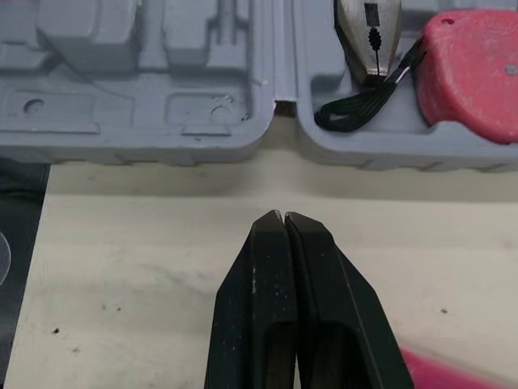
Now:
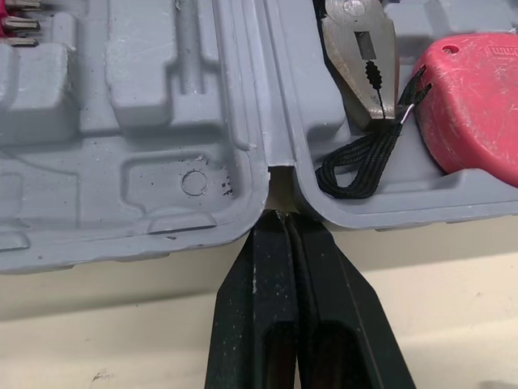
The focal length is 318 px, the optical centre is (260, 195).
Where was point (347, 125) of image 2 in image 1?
[350, 81]
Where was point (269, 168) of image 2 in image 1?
[276, 101]
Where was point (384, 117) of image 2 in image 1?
[378, 73]
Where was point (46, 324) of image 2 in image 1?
[100, 202]
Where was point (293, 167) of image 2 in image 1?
[295, 103]
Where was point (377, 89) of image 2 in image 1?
[376, 50]
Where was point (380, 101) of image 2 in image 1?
[377, 60]
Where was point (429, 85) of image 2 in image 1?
[425, 52]
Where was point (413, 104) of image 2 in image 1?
[409, 68]
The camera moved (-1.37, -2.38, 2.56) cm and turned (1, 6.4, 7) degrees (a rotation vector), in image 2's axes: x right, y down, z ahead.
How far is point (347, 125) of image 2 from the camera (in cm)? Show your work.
Match in image 1: (350, 81)
Lens distortion: small
With the camera's turn undone = (350, 81) rotated by (-1, -6.4, -7) degrees = (299, 82)
Disparity in x = 299 - 347 = -48 px
Pixels from centre = 299 - 260 = 39 px
Depth = (focal length * move right - pixels from centre * move ahead) / disparity = (318 * (-1.37) - 39 * 2.56) / (-48) = (-435.66 - 99.84) / (-48) = -535.5 / (-48) = 11.2 cm
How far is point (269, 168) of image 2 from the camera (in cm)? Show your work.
Match in image 1: (276, 101)
Lens distortion: small
With the camera's turn undone = (276, 101) rotated by (-1, -6.4, -7) degrees = (229, 108)
Disparity in y = 108 - 168 = -60 px
Pixels from centre = 108 - 195 = -87 px
Depth = (focal length * move down - pixels from centre * move ahead) / disparity = (318 * (-2.38) - (-87) * 2.56) / (-60) = (-756.84 - (-222.72)) / (-60) = -534.12 / (-60) = 8.9 cm
